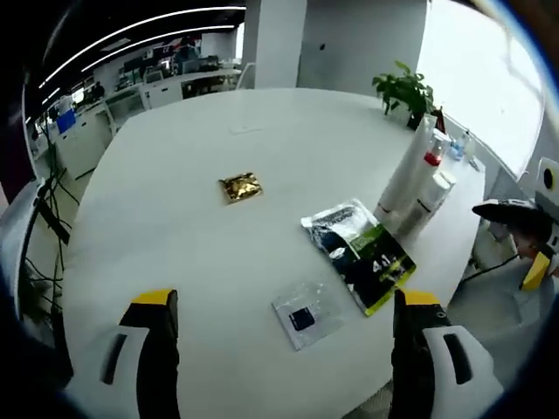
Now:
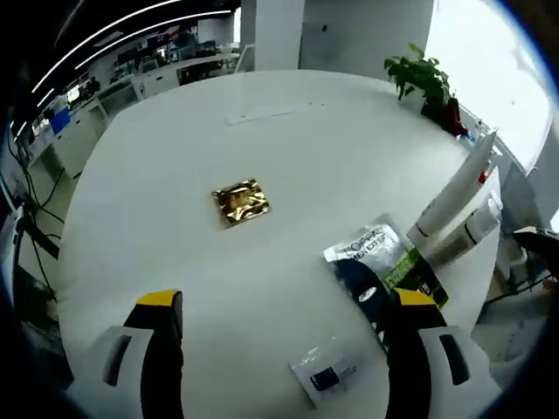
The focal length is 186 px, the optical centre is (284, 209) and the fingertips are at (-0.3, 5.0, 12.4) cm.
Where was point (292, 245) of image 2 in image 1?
[277, 216]
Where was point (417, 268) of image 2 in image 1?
[381, 238]
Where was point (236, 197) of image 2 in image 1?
[237, 183]
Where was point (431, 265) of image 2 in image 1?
[396, 238]
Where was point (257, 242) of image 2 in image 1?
[251, 213]
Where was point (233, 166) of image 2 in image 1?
[234, 162]
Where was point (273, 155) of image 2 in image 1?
[268, 156]
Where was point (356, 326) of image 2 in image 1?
[327, 275]
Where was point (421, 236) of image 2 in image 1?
[384, 214]
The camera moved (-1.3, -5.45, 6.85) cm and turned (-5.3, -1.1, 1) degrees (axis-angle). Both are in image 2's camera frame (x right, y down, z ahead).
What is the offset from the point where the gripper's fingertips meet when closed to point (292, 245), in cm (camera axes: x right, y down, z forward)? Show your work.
Match in image 1: (277, 216)
Lens distortion: small
Without the rotation = (277, 216) rotated by (5.3, 1.1, -1) degrees = (281, 199)
Shift in y = 199 - 245 = -46 px
Pixels from centre = 199 - 209 = -10 px
Depth = (focal length * move down - pixels from centre * move ahead) / shift = (186 * (-5.45) - (-10) * 6.85) / (-46) = (-1013.7 - (-68.5)) / (-46) = -945.2 / (-46) = 20.5 cm
Right of the camera = (x - centre x) * depth / focal length = (292 - 284) * 20.5 / 186 = 0.9 cm
Down from the camera = (y - centre y) * depth / focal length = (245 - 209) * 20.5 / 186 = 4.0 cm
Offset = (right, down, depth) - fingertips = (0.9, 4.0, 20.5) - (-0.3, 5.0, 12.4) = (1.2, -1.0, 8.1) cm
Between the fingers? no
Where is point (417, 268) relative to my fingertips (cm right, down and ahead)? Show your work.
Match in image 1: (381, 238)
Lens distortion: too large to triangulate
Depth: about 17.6 cm
Right of the camera: about 16.3 cm
Down from the camera: about 7.2 cm
Offset = (right, down, depth) - fingertips = (16.3, 7.2, 17.6) - (-0.3, 5.0, 12.4) = (16.6, 2.2, 5.2) cm
Between the fingers? no
